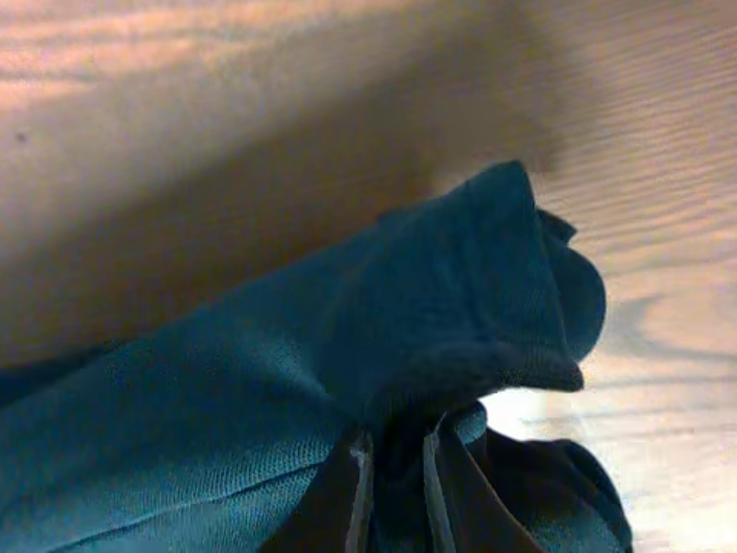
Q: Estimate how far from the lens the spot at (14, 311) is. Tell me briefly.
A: It's 327 mm away.
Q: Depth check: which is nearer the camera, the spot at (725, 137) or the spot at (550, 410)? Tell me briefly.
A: The spot at (725, 137), by the look of it.
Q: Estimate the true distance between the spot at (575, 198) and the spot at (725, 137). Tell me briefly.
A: It comes to 84 mm.
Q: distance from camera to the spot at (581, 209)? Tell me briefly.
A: Approximately 273 mm.
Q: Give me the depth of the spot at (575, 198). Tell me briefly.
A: 272 mm from the camera.
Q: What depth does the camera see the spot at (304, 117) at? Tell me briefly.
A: That's 276 mm.
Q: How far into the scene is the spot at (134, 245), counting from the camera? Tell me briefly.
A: Roughly 306 mm.
